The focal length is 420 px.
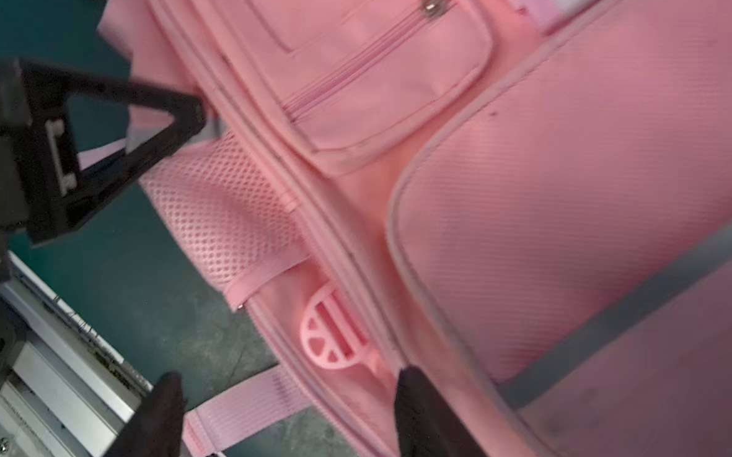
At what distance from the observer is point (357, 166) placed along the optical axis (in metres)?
0.203

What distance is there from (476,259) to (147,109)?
6.37 inches

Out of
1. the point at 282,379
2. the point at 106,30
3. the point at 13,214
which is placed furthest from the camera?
the point at 282,379

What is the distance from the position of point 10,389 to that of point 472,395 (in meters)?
0.316

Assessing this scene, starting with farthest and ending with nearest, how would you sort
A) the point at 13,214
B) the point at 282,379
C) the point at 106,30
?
the point at 282,379, the point at 106,30, the point at 13,214

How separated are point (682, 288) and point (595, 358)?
4.1 centimetres

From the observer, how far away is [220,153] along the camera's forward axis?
204 mm

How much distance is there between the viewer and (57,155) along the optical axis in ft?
0.469

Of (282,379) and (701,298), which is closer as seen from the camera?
(701,298)

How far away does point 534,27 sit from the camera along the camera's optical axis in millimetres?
215

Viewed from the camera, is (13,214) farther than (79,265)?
No

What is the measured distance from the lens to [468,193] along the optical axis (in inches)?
7.72

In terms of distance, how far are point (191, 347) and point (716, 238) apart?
266mm

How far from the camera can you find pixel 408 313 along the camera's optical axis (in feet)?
0.660

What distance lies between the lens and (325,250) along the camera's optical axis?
19.7 cm

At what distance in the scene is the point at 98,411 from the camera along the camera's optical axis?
27.0cm

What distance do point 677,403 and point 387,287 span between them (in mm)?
110

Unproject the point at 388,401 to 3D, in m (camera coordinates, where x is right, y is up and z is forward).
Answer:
(0.007, -0.072, 0.206)

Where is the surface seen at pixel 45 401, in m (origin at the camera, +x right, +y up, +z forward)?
(-0.227, -0.116, 0.272)

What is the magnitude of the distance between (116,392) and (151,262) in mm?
84

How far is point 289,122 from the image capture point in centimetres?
19.3

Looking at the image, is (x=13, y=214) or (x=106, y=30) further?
(x=106, y=30)

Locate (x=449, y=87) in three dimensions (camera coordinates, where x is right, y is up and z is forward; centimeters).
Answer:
(3.9, 6.4, 20.7)
